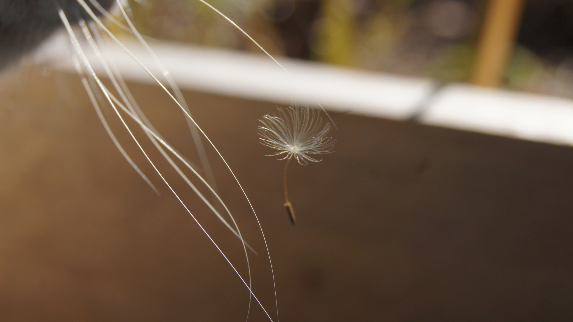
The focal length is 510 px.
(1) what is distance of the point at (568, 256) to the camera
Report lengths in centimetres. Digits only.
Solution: 7.8
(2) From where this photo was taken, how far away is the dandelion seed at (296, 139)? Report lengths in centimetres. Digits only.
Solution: 6.5
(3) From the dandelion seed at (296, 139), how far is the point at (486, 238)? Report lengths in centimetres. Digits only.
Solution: 3.7
